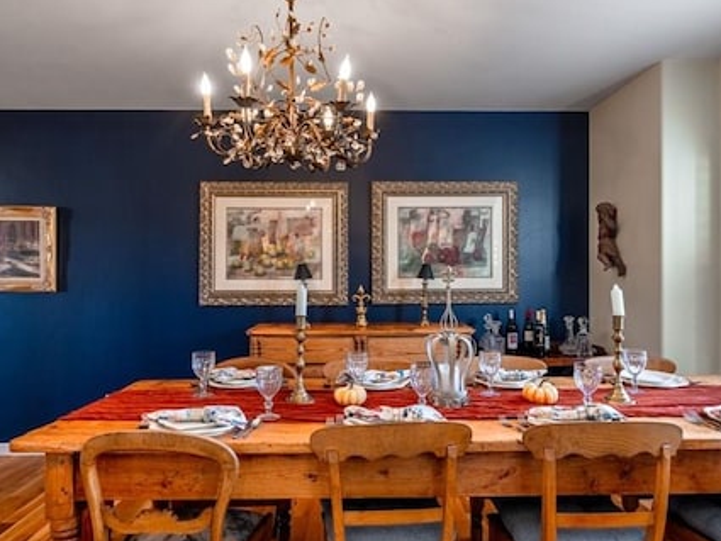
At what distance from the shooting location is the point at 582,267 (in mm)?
4173

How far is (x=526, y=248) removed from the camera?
13.6 feet

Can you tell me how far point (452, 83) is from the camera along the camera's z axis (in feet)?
11.5

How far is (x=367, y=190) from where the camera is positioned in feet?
13.5

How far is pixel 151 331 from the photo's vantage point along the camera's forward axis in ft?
13.5

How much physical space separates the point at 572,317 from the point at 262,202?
2.52m

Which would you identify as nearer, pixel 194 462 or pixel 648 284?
pixel 194 462

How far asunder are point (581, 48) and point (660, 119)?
2.21 feet

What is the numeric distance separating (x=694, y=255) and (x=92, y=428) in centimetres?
319

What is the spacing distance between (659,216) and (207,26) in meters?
2.71

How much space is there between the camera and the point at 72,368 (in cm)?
409

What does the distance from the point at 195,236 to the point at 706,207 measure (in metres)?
3.41

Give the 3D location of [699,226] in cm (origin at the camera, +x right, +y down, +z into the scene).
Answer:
(198, -26, 313)

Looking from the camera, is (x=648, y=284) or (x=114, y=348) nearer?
(x=648, y=284)

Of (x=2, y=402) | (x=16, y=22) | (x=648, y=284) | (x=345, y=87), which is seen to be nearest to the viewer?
(x=345, y=87)

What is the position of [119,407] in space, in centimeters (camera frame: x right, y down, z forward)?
(-92, 53, 208)

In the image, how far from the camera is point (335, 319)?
4116 millimetres

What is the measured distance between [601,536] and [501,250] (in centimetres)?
263

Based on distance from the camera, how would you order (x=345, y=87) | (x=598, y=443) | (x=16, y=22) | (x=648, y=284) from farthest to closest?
(x=648, y=284) → (x=16, y=22) → (x=345, y=87) → (x=598, y=443)

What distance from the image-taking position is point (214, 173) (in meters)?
4.13

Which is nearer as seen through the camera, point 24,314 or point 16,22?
point 16,22

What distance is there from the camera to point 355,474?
1.68m

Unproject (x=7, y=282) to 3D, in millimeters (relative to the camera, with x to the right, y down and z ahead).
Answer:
(-2620, 88, 4053)
